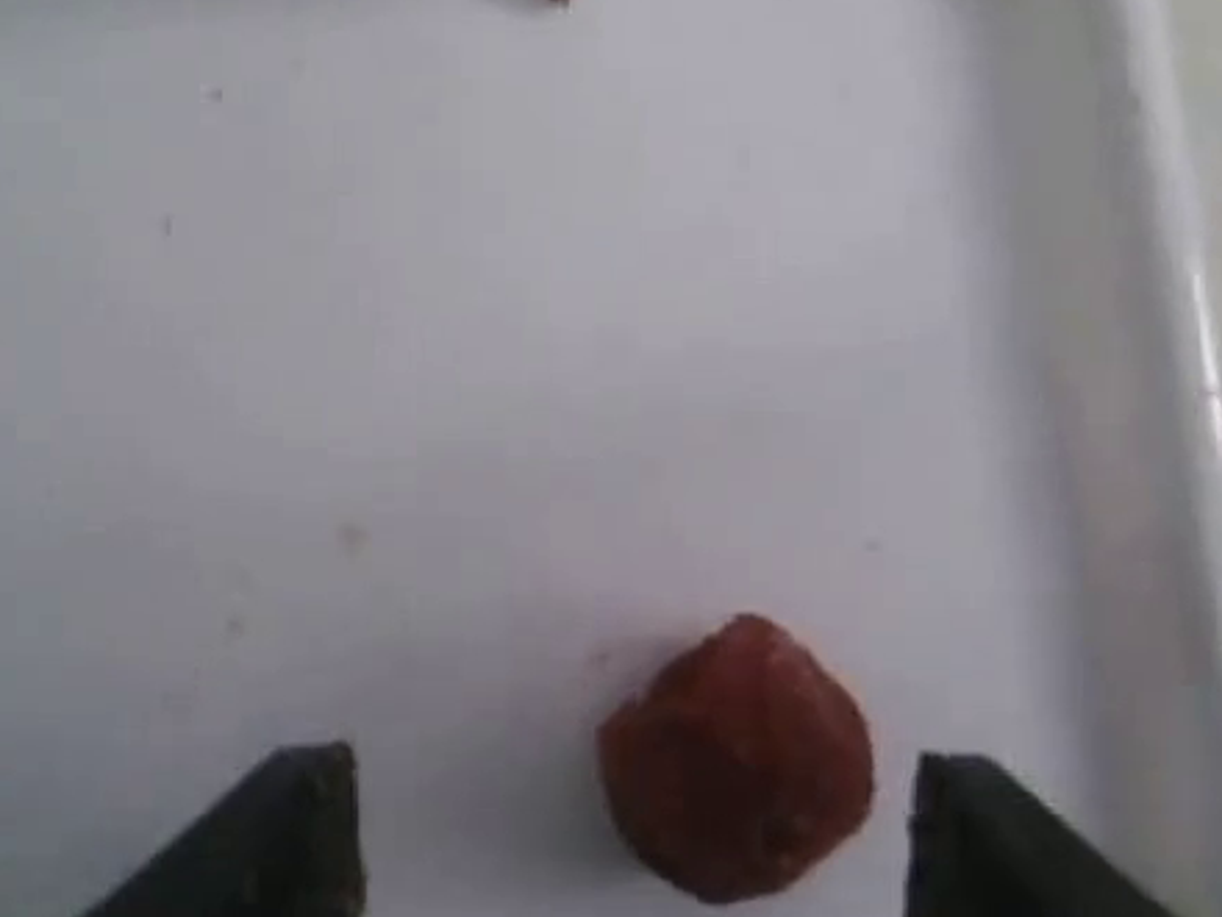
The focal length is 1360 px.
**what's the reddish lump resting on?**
it's resting on a white, tray-like surface.

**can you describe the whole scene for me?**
the camera looks down at a white, tray-like surface with a raised edge along the right side and a few small specks scattered on it. a reddish-brown, uneven lump sits near the bottom, between two dark gripper fingers. a bit of something brownish just peeks in at the top edge.

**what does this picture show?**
a close-up of a roundish, reddish-brown lump on a pale surface, with two dark gripper fingertips at the bottom edge.

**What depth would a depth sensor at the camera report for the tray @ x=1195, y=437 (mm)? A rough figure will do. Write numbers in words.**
One hundred sixty-five millimetres

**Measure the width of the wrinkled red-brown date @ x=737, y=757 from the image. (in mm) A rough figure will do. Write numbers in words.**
Twenty-nine millimetres

